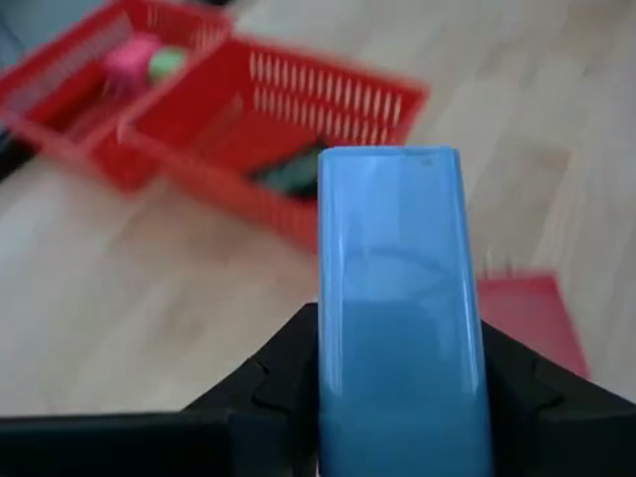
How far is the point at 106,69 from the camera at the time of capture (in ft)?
1.12

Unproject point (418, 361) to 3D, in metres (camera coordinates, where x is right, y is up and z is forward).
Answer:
(0.016, -0.019, 0.067)

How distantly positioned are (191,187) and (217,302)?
3.02 inches

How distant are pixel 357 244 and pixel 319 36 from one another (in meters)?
0.36

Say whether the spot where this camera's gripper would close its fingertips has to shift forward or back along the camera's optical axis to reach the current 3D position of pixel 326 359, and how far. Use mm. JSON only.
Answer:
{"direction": "back", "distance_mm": 39}

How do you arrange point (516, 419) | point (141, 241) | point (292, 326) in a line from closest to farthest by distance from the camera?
point (516, 419), point (292, 326), point (141, 241)

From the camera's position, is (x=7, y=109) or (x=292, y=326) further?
(x=7, y=109)

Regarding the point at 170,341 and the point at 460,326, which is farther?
the point at 170,341

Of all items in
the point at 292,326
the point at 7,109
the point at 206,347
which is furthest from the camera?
the point at 7,109

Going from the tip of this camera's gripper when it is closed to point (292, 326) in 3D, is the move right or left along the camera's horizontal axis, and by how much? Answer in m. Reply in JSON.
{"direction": "left", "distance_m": 0.020}

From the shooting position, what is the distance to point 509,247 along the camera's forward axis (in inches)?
9.70

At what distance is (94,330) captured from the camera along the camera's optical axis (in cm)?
24.5

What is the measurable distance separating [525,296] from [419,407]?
158mm

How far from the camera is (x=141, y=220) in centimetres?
28.6

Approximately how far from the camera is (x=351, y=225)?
0.243ft

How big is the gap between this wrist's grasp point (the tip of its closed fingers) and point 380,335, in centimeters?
4.1

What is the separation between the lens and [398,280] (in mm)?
71

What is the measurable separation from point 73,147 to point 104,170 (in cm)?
2.1

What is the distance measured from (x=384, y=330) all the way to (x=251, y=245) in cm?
20.4

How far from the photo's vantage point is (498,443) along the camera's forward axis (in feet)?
0.22

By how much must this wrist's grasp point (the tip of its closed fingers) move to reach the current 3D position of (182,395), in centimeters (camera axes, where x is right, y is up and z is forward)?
(-8.4, -5.9, 11.0)

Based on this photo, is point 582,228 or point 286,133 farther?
point 286,133

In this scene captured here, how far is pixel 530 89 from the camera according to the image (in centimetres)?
32.0

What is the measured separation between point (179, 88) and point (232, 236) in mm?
101

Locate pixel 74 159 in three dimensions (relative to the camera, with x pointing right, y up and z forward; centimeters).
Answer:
(-14.7, 4.8, 26.5)

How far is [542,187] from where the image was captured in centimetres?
26.8

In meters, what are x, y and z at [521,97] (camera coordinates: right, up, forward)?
(0.154, 0.106, 0.316)
